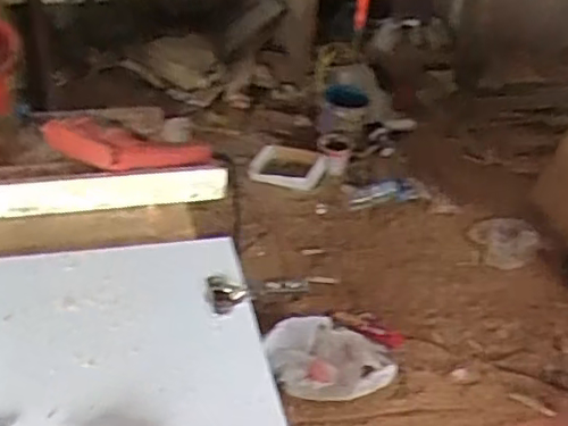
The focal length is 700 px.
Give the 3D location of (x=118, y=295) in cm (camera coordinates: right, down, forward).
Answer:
(-18.5, 9.3, 79.2)

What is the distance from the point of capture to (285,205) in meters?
2.42

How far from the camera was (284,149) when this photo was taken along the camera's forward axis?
103.44 inches

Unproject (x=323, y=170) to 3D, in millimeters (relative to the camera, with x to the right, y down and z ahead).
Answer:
(142, -152, 2546)

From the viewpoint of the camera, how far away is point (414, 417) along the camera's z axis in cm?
171.8

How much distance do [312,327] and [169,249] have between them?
1.06 metres

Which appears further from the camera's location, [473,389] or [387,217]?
[387,217]

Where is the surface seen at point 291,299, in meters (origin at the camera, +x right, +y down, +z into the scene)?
(0.020, 0.236, 1.928)

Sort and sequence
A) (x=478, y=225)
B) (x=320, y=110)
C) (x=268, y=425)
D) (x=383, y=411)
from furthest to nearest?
1. (x=320, y=110)
2. (x=478, y=225)
3. (x=383, y=411)
4. (x=268, y=425)

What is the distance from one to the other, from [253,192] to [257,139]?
32.1 centimetres

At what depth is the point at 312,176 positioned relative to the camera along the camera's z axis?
2536mm

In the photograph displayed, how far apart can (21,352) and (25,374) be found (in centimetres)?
3.2

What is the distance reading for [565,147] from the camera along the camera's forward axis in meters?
2.36

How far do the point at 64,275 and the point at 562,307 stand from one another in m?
1.75

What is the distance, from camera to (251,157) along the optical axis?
2.60m

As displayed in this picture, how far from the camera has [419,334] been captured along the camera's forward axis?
6.385 feet

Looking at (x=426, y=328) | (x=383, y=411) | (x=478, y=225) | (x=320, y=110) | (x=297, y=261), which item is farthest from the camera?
(x=320, y=110)

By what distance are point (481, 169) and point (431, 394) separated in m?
1.15

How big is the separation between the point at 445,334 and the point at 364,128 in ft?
3.40

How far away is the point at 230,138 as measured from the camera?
106.43 inches

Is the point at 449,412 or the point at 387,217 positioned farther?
the point at 387,217

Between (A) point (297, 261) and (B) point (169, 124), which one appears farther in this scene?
(B) point (169, 124)

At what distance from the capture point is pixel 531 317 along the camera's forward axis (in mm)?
2068
